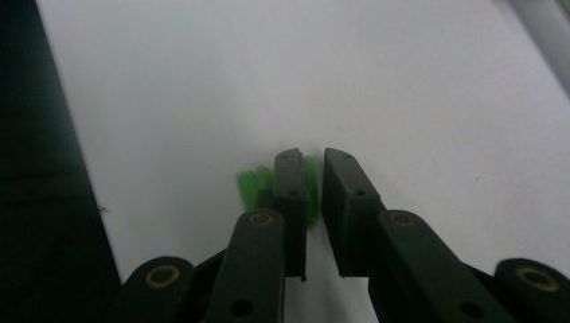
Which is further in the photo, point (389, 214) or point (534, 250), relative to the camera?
point (534, 250)

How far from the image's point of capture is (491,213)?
10.7 centimetres

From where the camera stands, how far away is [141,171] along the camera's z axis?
4.64 inches

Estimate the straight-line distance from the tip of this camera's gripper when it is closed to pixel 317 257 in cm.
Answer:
3.0

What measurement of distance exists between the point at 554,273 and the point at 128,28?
0.160m

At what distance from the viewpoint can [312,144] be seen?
115 mm

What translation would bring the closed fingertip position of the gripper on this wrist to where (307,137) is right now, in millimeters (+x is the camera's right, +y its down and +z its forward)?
(0, -16, 3)

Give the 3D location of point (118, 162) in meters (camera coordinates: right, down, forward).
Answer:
(-0.068, 0.000, 0.119)

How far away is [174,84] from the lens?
0.400 feet

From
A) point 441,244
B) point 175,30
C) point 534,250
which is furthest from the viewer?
point 175,30

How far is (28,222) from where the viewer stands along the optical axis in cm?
12.0

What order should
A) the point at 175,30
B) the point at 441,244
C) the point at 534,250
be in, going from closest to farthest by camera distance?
the point at 441,244 < the point at 534,250 < the point at 175,30

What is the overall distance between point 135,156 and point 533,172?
154mm

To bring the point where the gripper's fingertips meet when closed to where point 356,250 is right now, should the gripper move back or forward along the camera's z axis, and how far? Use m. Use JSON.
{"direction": "back", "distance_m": 0.037}

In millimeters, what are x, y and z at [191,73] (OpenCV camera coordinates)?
(-39, -37, 122)

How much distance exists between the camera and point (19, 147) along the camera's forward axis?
124 mm

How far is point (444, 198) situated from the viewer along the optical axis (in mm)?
109

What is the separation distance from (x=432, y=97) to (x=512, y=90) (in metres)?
0.031

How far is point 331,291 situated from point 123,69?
0.407 feet

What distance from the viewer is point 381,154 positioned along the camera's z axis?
0.370 ft

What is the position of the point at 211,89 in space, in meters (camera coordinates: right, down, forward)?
(-0.030, -0.030, 0.121)

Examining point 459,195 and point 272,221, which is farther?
point 459,195

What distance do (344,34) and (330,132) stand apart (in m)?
0.042

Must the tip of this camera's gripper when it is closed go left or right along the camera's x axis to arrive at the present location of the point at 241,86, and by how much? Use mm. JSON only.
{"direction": "left", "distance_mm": 27}

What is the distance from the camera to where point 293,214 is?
0.249 feet

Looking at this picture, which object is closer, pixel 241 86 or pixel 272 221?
pixel 272 221

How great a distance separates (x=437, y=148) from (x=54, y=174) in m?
0.157
